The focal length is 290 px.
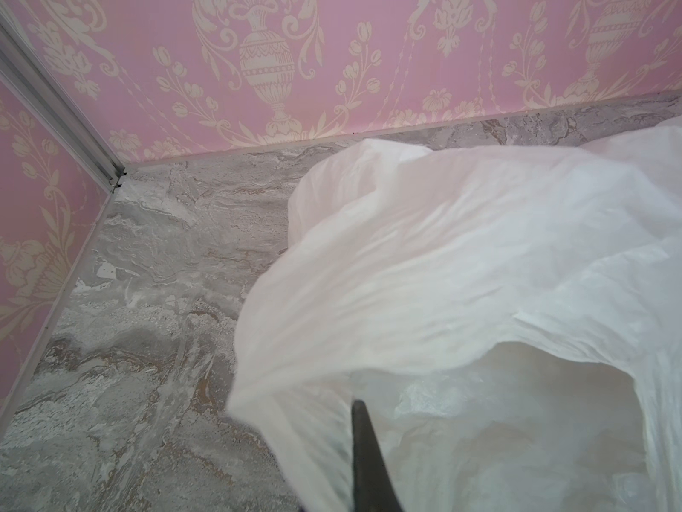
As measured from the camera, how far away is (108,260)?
0.401m

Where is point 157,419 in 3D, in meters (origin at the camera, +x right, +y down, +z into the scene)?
(-0.177, 0.148, 0.287)

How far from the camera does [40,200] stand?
42.6cm

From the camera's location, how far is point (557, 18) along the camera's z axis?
422mm

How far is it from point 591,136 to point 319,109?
0.457m

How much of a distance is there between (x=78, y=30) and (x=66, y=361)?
39.7 cm

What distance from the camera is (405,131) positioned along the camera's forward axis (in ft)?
1.663

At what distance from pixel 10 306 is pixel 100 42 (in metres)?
0.346

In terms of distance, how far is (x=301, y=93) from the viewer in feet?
1.561

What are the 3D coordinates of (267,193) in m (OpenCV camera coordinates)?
(-0.113, -0.089, 0.446)

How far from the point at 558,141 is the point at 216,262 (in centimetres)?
55.6

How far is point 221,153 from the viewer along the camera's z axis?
20.15 inches

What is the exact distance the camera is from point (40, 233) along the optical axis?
1.376ft

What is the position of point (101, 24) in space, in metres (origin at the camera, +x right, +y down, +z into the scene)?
(-0.318, -0.288, 0.389)

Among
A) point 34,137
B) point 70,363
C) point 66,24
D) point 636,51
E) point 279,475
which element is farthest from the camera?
point 636,51

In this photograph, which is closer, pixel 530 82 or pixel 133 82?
pixel 133 82

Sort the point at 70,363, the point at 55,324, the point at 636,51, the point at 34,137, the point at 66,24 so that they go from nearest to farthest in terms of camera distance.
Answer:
the point at 70,363, the point at 55,324, the point at 66,24, the point at 34,137, the point at 636,51

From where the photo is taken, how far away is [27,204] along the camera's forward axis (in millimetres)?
408

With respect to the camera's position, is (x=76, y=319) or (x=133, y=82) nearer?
(x=76, y=319)

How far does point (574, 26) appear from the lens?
1.417 feet

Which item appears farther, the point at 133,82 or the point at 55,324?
the point at 133,82

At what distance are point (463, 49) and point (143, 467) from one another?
2.078ft

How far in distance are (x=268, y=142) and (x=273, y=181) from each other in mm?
123
